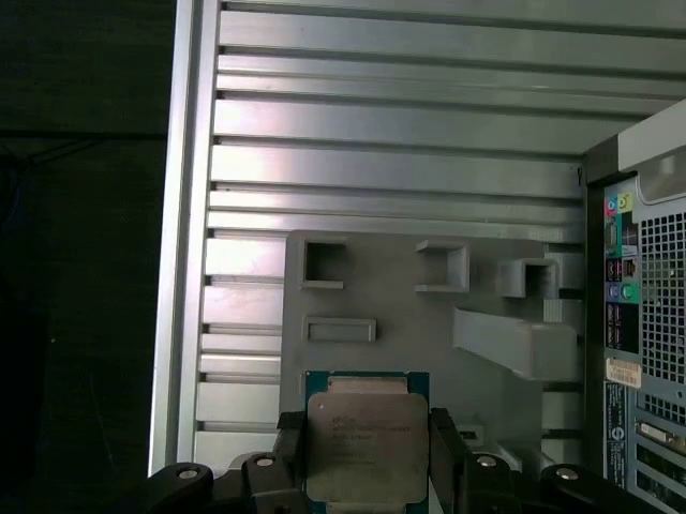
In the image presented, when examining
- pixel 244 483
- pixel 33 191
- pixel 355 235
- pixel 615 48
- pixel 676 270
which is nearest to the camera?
pixel 244 483

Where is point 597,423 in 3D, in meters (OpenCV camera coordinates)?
(0.210, 0.133, 0.344)

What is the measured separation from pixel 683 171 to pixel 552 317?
144 mm

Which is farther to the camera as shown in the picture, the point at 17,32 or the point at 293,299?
the point at 17,32

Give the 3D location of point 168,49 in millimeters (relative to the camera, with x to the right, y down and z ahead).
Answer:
(-499, -615, 1223)

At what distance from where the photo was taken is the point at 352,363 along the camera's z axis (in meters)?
0.348

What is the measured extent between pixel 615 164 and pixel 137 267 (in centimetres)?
117.0

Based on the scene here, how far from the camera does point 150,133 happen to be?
3.942 feet

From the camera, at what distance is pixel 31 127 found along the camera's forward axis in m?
1.192

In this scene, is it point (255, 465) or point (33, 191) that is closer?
point (255, 465)

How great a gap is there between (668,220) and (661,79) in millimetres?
178

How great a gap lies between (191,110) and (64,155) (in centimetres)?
102.3

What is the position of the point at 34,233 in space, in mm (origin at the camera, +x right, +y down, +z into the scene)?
(-860, -77, 1183)

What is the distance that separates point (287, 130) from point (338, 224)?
0.302 feet

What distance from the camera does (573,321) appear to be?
36.4cm

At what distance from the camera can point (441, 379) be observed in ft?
1.150

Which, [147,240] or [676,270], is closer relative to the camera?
[676,270]

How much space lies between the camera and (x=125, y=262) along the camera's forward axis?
1188 millimetres

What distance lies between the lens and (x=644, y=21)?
0.382 metres

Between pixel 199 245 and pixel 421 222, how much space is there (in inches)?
7.43

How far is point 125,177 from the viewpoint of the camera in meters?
1.200

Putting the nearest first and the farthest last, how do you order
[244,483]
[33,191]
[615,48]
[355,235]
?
[244,483] < [355,235] < [615,48] < [33,191]

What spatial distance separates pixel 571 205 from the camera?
14.62 inches
